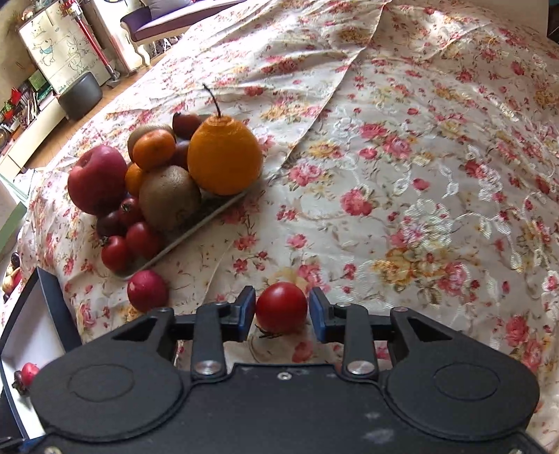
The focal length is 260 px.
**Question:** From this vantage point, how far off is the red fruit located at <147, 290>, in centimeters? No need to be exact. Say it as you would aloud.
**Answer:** Eighteen centimetres.

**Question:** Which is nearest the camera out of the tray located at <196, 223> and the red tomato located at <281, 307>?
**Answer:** The red tomato.

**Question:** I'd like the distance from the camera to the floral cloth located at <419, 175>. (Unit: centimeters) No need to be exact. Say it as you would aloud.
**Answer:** Twenty centimetres.

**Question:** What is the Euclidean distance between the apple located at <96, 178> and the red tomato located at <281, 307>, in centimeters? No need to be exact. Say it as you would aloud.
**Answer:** Twenty-one centimetres.

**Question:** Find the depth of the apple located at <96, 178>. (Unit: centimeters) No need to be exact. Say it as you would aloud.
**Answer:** Twenty centimetres.

